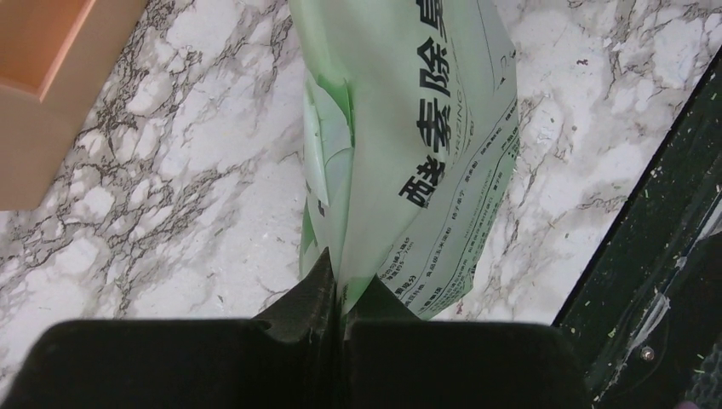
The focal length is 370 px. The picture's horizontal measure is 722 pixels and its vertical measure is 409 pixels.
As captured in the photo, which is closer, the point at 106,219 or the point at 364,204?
the point at 364,204

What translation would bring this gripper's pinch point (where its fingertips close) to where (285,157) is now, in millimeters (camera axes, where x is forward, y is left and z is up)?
(135, 54, 59)

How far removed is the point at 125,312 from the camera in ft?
0.925

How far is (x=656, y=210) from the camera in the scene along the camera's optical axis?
1.000 feet

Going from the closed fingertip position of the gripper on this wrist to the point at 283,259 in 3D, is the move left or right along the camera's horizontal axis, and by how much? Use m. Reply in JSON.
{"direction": "left", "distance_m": 0.056}

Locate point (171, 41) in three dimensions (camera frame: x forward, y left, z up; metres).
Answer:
(0.276, 0.146, 0.126)

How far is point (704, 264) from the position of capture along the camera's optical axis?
30.4cm

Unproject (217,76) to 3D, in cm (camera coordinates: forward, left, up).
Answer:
(27.9, 11.2, 10.1)

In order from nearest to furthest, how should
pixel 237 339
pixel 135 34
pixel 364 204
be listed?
pixel 237 339
pixel 364 204
pixel 135 34

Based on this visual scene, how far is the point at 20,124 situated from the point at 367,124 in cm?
26.0

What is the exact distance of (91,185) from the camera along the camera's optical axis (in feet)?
0.907

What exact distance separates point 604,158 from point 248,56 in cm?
29.6

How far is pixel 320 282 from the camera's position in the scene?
10.4 centimetres

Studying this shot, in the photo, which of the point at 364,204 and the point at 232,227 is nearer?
the point at 364,204

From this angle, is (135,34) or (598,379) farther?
(598,379)

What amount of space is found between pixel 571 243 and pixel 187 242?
0.307 m

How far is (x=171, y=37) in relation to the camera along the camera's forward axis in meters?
0.276

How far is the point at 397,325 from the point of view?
0.034 meters

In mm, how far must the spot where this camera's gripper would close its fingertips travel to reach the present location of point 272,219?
152

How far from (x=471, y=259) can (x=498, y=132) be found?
69 millimetres

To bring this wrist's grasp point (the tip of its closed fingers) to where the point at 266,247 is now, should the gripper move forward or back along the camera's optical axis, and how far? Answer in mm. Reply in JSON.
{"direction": "forward", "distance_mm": 137}

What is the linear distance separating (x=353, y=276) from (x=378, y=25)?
6.6 cm

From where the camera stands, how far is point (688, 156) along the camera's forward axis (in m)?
0.305

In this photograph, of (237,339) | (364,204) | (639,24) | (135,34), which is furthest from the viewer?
(639,24)

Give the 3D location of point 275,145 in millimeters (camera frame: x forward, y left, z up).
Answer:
(284, 68, 49)

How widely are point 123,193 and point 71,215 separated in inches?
1.65

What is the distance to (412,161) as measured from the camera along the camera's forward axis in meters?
0.092
